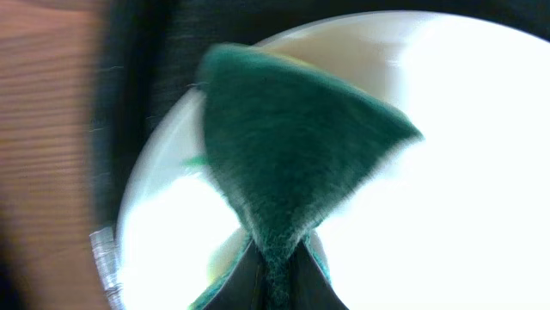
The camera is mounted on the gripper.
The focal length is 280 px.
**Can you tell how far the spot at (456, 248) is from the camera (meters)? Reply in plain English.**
From the viewpoint of this photo, the spot at (456, 248) is 0.119 meters away.

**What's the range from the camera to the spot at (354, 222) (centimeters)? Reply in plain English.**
In camera coordinates, the spot at (354, 222) has a depth of 12.1 centimeters.

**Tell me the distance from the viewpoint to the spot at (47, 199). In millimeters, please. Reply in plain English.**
The spot at (47, 199) has a depth from the camera of 133 millimeters.

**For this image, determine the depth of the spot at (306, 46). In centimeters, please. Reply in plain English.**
From where the picture was taken, the spot at (306, 46) is about 10.6 centimeters away.

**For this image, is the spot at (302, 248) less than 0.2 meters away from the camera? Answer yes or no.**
yes

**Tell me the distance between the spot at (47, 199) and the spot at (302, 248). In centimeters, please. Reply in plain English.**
The spot at (302, 248) lies at a distance from the spot at (47, 199) of about 12.8 centimeters.

